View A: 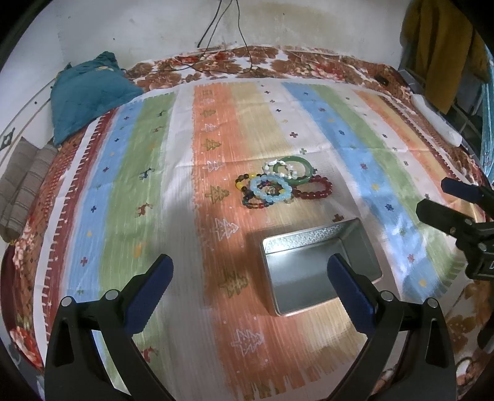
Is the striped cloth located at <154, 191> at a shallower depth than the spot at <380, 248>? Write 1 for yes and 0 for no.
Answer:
0
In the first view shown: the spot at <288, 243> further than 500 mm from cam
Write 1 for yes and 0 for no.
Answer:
0
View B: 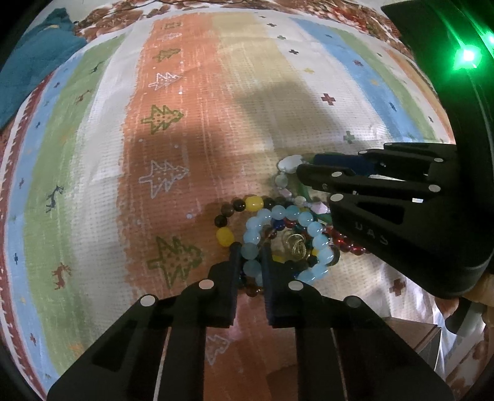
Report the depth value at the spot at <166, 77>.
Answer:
About 176 mm
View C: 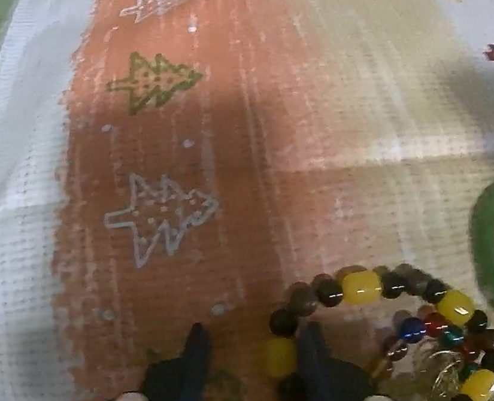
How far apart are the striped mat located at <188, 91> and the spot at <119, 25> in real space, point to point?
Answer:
About 70 mm
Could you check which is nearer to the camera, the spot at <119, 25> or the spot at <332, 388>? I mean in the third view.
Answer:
The spot at <332, 388>
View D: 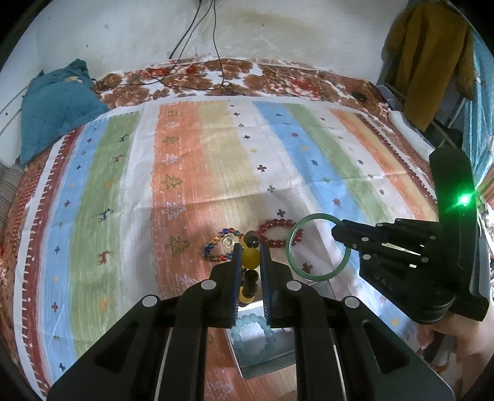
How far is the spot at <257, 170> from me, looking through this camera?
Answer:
About 402 mm
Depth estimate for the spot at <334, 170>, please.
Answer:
About 447 mm
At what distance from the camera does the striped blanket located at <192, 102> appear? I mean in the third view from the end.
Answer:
About 169 mm
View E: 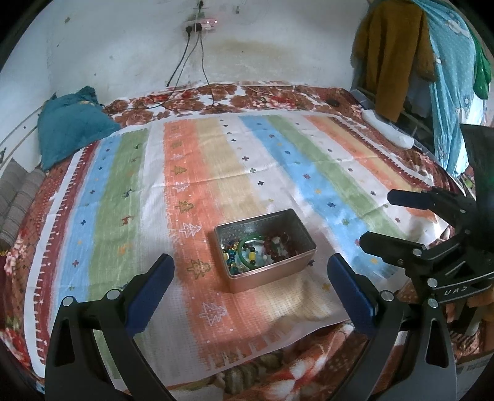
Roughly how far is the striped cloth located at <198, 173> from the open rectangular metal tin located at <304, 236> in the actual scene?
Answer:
About 317 mm
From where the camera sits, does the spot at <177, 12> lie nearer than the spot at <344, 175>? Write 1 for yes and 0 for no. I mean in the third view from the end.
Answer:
0
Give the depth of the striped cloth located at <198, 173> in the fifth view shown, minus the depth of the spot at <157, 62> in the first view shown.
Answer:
-177 mm
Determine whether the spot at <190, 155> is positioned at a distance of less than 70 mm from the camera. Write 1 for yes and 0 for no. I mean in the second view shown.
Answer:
0
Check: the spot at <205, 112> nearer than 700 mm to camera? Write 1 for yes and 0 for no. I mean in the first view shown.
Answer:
1
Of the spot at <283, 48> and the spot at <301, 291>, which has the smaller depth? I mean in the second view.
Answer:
The spot at <301, 291>
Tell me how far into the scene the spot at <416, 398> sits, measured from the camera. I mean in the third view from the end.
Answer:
About 105 mm
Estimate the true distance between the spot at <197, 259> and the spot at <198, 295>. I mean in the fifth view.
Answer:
About 68 mm
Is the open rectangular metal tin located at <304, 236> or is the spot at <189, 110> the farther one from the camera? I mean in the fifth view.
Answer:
The spot at <189, 110>
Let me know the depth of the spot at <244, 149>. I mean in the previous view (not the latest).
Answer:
About 436 mm
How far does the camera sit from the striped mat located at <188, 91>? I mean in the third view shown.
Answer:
About 158 mm
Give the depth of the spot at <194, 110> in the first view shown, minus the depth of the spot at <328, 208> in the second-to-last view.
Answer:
95 mm
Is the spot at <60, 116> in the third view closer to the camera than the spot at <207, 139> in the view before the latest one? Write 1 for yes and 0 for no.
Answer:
1
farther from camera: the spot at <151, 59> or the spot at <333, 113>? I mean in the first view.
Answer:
The spot at <151, 59>
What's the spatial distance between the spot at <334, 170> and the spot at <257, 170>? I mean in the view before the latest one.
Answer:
About 206 mm
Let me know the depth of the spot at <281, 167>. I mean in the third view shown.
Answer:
About 142 mm
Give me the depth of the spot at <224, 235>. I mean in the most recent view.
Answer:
About 312 mm
